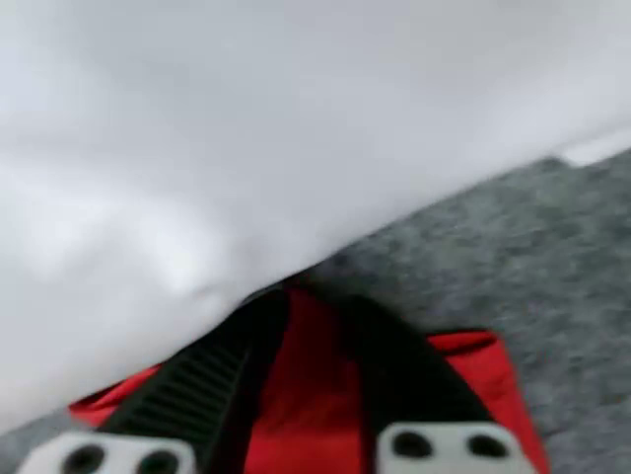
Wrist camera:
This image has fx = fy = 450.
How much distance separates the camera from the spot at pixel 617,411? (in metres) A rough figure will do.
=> 0.13 metres
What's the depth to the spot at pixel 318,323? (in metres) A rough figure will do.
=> 0.12 metres
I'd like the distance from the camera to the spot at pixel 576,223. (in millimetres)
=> 97 millimetres
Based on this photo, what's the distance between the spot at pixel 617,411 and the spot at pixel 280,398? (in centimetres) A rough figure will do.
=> 10 centimetres
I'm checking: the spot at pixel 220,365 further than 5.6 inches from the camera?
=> no
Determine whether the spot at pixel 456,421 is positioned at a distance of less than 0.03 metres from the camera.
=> no
